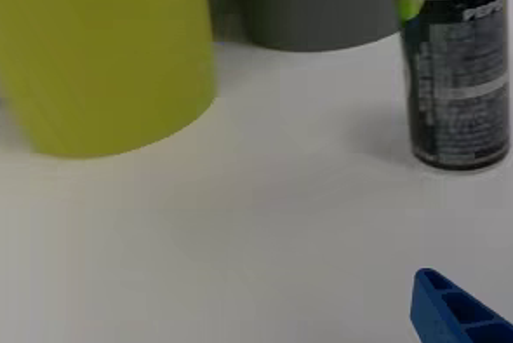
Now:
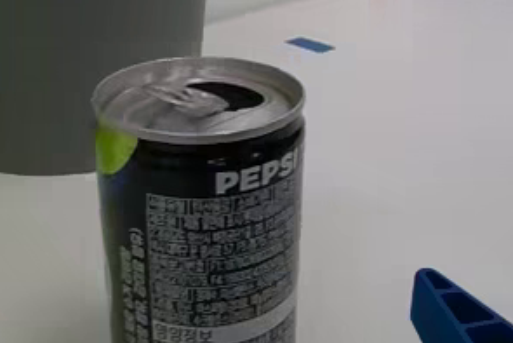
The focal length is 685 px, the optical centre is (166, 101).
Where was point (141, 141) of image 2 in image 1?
[425, 1]
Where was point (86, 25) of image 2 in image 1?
out of view
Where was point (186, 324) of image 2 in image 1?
[452, 87]
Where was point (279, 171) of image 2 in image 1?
[494, 7]
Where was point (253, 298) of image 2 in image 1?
[485, 72]
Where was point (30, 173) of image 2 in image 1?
[319, 51]
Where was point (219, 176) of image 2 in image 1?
[465, 12]
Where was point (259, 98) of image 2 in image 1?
out of view
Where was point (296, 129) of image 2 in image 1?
out of view
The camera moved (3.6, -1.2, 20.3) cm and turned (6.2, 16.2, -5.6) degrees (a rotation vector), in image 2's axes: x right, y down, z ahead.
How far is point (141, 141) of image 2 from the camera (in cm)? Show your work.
Same point in image 1: (425, 1)
Lens distortion: small
Corrected for the turn = (425, 1) rotated by (-6.2, -16.2, 5.6) degrees = (223, 95)
Parallax in x = 223 - 141 = 82 px
Pixels from centre = 223 - 166 = 57 px
Depth = (focal length · move right - pixels from centre · move ahead) / parallax = (685 · 3.6 - 57 · 20.3) / 82 = (2466 - 1157.1) / 82 = 1308.9 / 82 = 16.0 cm
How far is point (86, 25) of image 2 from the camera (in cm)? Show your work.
Same point in image 1: out of view, so can't triangulate
Estimated depth ≈ 32.5 cm
